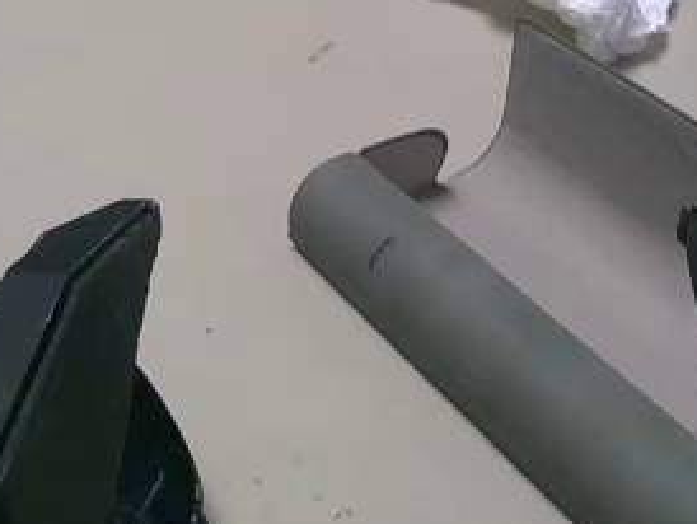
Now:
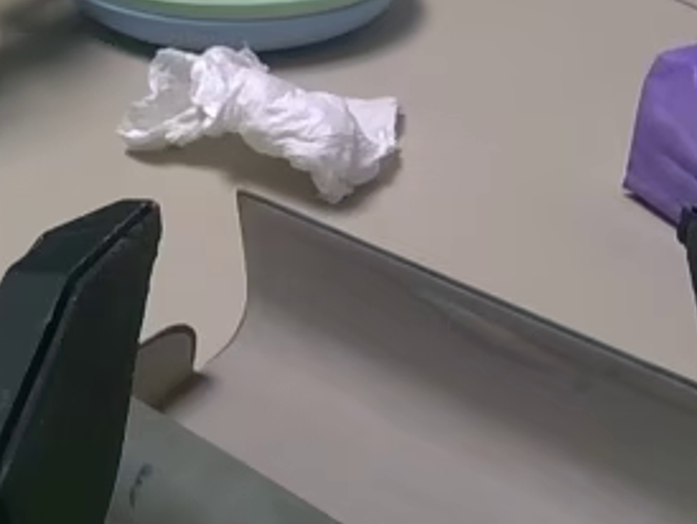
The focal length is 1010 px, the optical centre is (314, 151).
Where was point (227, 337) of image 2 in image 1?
[475, 156]
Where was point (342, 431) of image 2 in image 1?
[570, 263]
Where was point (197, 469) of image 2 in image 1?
[439, 250]
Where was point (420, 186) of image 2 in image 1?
[688, 68]
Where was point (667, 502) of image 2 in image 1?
out of view
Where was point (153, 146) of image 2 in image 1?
out of view
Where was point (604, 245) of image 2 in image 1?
out of view
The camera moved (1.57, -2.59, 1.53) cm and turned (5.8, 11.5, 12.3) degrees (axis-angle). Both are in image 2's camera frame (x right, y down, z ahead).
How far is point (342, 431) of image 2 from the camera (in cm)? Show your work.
In image 1: (570, 263)
Lens distortion: small
Without the rotation = (570, 263) rotated by (-5.8, -11.5, -12.3) degrees = (394, 327)
Parallax in y = 327 - 431 = -104 px
Pixels from centre = 327 - 151 = 176 px
Depth = (focal length * move down - pixels from centre * move ahead) / parallax = (1010 * (-2.59) - 176 * 1.53) / (-104) = (-2615.9 - 269.28) / (-104) = -2885.18 / (-104) = 27.7 cm
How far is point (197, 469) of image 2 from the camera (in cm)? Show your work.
In image 1: (439, 250)
Lens distortion: small
Without the rotation = (439, 250) rotated by (-5.8, -11.5, -12.3) degrees = (267, 346)
Parallax in y = 346 - 469 = -123 px
Pixels from centre = 346 - 151 = 195 px
Depth = (focal length * move down - pixels from centre * move ahead) / parallax = (1010 * (-2.59) - 195 * 1.53) / (-123) = (-2615.9 - 298.35) / (-123) = -2914.25 / (-123) = 23.7 cm
